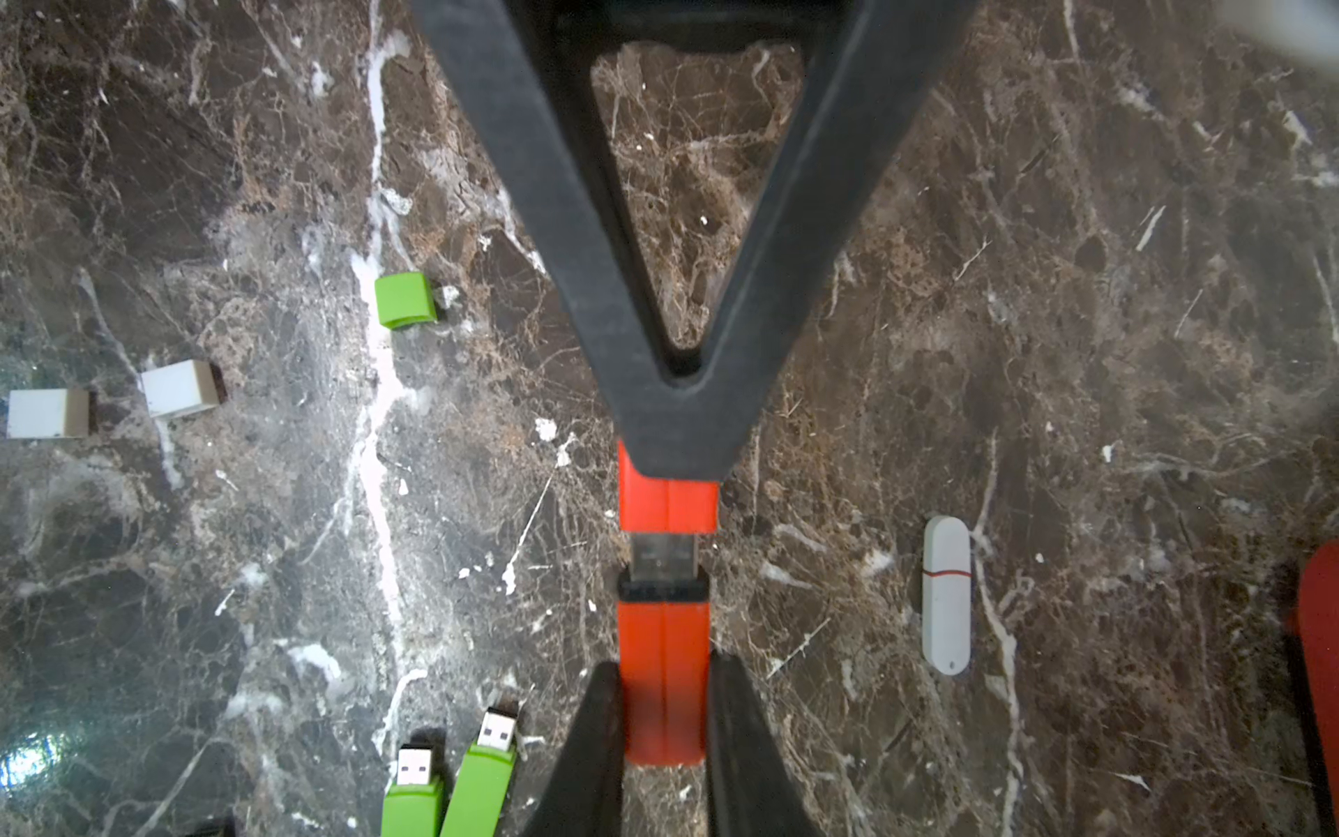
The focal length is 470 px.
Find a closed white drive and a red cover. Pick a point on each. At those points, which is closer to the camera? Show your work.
Closed white drive: at (946, 593), depth ≈ 19.5 cm
Red cover: at (667, 499), depth ≈ 8.0 cm
Compare the depths: 8.0 < 19.5
Closer to the camera: red cover
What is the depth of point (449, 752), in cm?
17.8
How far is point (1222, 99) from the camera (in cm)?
23.2
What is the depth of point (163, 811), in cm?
16.8
